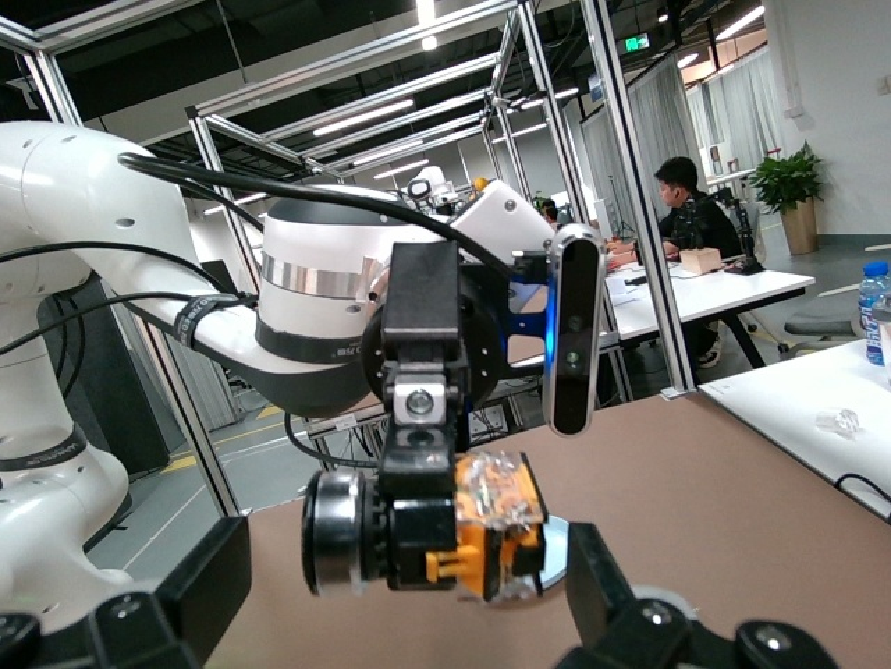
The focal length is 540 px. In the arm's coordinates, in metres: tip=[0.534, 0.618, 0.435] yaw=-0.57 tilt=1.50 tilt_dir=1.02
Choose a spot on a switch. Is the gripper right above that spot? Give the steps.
Switch: pixel (446, 523)
Where the gripper would land: below the picture
Error right in the picture ≈ 0.006 m
Error up in the picture ≈ 0.024 m
Picture right, in the arm's axes = (cos(yaw), sin(yaw)) = (cos(-0.57), sin(-0.57)) = (0.842, -0.540)
Picture up, in the arm's axes = (-sin(yaw), cos(yaw)) = (0.540, 0.842)
Move = error right · picture right + error up · picture up = 0.006 · (0.842, -0.540) + 0.024 · (0.540, 0.842) = (0.018, 0.017) m
Goal = tip + move = (0.534, 0.618) + (0.018, 0.017) = (0.552, 0.635) m
Distance to move = √(0.018² + 0.017²) = 0.025 m
Lined up (within 0.02 m)? 0.025 ≥ 0.02, so no
